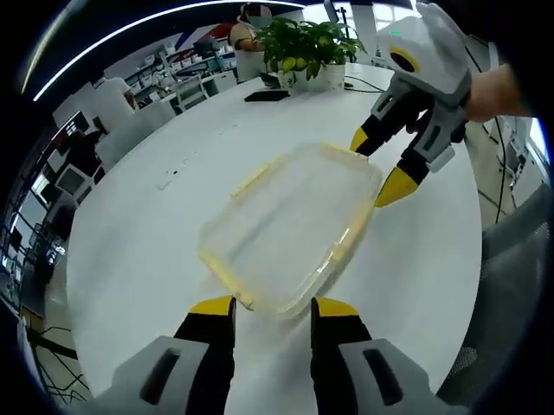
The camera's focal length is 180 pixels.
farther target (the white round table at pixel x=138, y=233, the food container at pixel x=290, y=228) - the white round table
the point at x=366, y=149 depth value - 17.5 centimetres
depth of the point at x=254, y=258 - 20.3 centimetres
